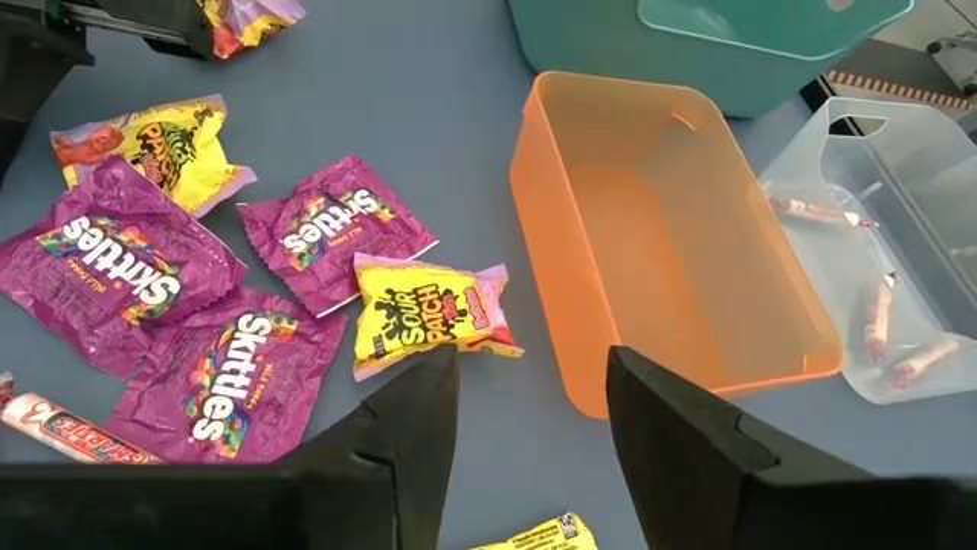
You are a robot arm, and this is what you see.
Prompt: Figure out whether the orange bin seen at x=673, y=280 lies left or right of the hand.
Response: That's right.

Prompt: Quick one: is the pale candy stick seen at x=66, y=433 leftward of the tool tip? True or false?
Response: True.

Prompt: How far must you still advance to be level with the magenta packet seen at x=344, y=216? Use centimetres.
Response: Something like 15.6 cm.

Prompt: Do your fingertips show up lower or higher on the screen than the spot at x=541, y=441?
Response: In the image, the fingertips appear higher than the spot at x=541, y=441.

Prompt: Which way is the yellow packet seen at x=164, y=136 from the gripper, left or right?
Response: Left, that's it.

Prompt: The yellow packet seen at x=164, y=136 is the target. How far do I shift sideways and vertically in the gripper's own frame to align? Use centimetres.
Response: The sideways and vertical offset from the gripper's axis to the yellow packet seen at x=164, y=136 is 16.8 cm to the left and 3.6 cm up.

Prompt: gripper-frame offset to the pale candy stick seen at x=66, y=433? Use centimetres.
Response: It's 16.5 cm to the left, 6.0 cm down and 5.1 cm forward.

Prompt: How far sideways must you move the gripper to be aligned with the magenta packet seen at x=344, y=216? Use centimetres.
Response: Should be 8.8 cm to the left.

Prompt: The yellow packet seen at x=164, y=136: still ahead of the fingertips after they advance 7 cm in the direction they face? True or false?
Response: True.

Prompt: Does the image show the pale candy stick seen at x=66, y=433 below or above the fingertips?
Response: The pale candy stick seen at x=66, y=433 appears below the fingertips in the image.

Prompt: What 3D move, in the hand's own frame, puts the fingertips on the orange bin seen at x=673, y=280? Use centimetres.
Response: The TCP reaches the orange bin seen at x=673, y=280 after a tool-frame translation of 10.5 cm to the right, 5.7 cm down and 19.9 cm forward.

